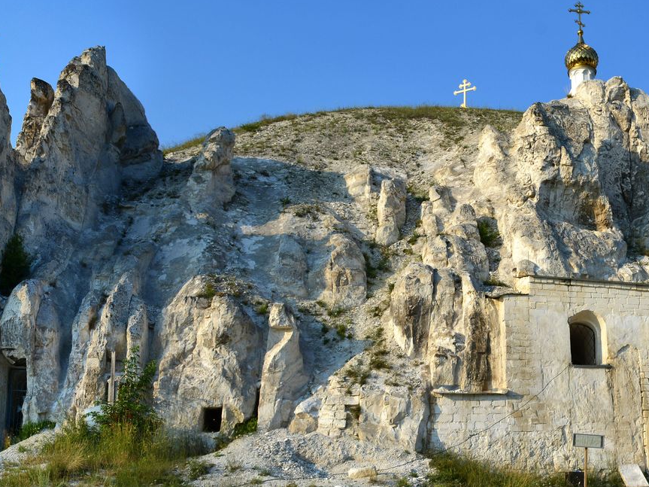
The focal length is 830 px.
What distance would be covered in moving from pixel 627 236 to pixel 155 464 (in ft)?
54.3

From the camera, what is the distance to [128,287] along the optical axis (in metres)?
21.3

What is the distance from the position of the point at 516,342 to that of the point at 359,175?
10.3 m

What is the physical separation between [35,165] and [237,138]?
37.1 feet

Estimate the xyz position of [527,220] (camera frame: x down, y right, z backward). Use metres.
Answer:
(-0.68, 5.94, -24.07)

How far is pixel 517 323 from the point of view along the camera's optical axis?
20.0 meters

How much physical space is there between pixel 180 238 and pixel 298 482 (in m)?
9.87

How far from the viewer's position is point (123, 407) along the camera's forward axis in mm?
18917

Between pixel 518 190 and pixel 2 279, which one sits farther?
pixel 518 190

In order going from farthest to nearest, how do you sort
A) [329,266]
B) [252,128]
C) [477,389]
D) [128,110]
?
[252,128] > [128,110] > [329,266] > [477,389]

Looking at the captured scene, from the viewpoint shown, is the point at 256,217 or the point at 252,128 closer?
the point at 256,217

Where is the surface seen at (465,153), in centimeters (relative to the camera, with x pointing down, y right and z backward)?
(-335, 526, -3074)

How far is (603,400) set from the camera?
1976 centimetres

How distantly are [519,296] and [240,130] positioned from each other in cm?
1863

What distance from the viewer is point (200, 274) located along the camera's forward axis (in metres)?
22.5

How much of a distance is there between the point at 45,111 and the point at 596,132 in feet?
58.7

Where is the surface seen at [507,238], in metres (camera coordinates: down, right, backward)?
(-0.16, 5.38, -24.12)

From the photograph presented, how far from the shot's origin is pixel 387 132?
117 ft

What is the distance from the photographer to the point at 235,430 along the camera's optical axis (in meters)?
19.3

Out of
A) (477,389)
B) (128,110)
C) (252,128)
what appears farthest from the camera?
(252,128)

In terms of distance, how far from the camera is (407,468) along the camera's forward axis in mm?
17815

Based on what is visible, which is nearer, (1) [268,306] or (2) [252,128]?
(1) [268,306]

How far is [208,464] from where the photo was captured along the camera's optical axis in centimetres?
1760
